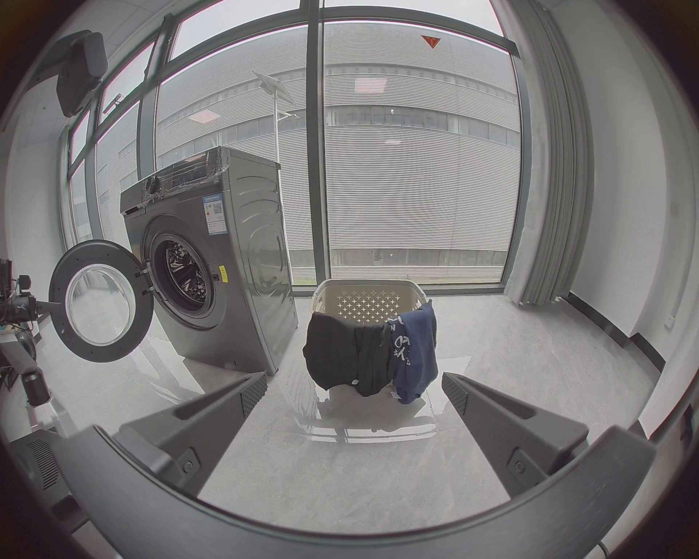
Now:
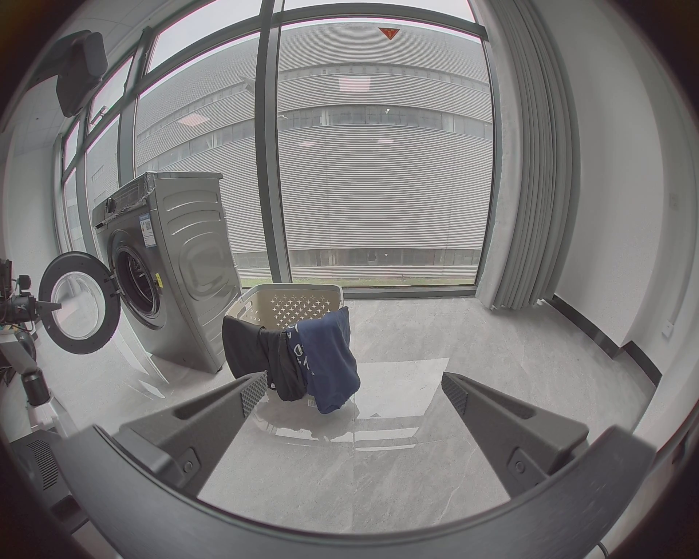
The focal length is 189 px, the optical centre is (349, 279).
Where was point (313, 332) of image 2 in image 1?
[417, 323]
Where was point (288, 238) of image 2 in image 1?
[331, 235]
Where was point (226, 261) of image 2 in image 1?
[283, 257]
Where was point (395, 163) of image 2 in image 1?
[437, 167]
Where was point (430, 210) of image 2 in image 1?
[466, 212]
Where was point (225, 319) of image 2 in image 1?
[315, 315]
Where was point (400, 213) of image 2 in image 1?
[440, 215]
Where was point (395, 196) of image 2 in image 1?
[437, 198]
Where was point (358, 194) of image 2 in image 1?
[403, 195]
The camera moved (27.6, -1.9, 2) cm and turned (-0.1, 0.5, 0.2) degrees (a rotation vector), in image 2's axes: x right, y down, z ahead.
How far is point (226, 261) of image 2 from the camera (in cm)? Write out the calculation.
Match in image 1: (283, 257)
Lens distortion: too large to triangulate
Depth ~ 79.8 cm
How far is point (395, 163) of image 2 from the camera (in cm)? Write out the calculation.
Match in image 1: (437, 167)
Lens distortion: too large to triangulate
Depth ~ 101.5 cm
